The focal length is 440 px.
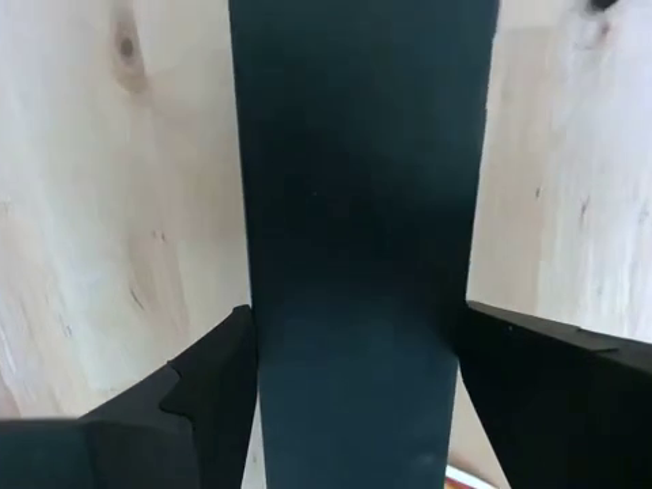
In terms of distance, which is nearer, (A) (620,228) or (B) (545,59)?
(B) (545,59)

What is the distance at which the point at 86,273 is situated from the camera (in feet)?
0.506

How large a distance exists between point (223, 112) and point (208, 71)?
13 millimetres

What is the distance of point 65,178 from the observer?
0.144 metres

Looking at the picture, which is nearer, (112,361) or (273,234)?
(273,234)

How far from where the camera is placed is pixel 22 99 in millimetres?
135

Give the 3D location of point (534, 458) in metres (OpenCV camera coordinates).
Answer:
(0.037, 0.038, 0.079)

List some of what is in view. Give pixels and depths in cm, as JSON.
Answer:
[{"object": "flat black cover strip", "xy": [353, 178], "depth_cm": 9.0}]

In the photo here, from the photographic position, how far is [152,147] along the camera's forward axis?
0.144 metres

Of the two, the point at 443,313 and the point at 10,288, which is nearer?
the point at 443,313

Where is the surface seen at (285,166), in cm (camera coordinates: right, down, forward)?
(-0.8, -1.6, 8.9)

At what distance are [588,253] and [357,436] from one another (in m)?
0.120

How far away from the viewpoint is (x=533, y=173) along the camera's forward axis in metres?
0.159

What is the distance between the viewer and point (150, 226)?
0.151 meters

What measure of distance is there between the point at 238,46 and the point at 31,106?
0.094 m

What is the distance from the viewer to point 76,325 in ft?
0.524

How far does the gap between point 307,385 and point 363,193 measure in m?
0.047

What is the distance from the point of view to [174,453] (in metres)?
0.051
